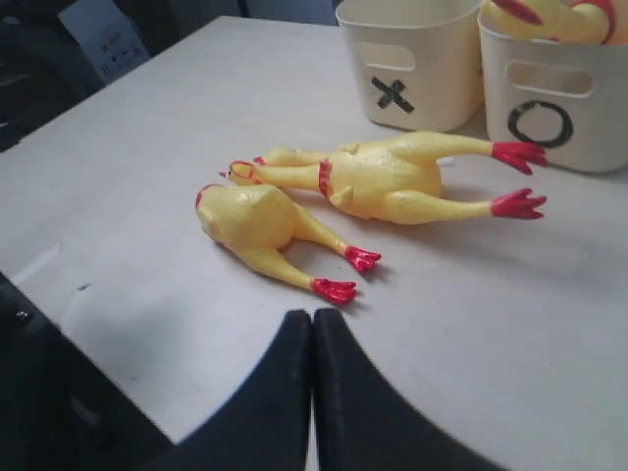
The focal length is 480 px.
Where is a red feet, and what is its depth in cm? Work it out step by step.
Position in the image: (515, 205)
Endpoints: (518, 190), (518, 218)
Span in the image = 218 - 190 = 28 px
Real span ~ 2.3 cm
Distance from the camera = focal length * real span / span in the image = 480 * 2.3 / 28 = 39.4 cm
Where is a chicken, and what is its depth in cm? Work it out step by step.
Position in the image: (253, 221)
Endpoints: (258, 272), (301, 207)
Span in the image = sqrt((301 - 258)**2 + (272 - 207)**2) = 78 px
Real span ~ 8.4 cm
Distance from the camera = focal length * real span / span in the image = 480 * 8.4 / 78 = 51.7 cm
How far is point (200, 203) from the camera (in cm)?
55.2
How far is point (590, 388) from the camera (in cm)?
35.4
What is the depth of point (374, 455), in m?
0.060
